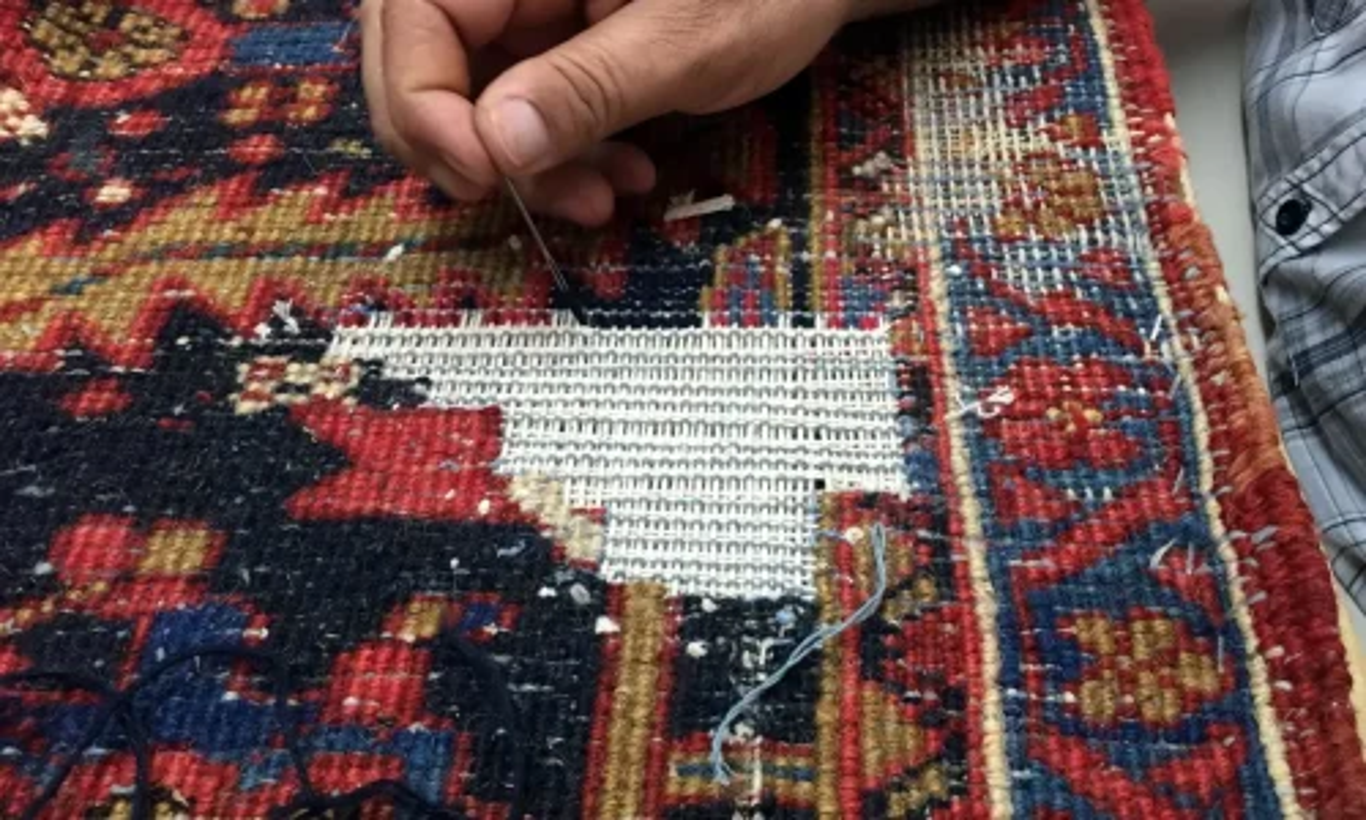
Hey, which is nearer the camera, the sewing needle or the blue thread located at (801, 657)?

The blue thread, by the look of it.

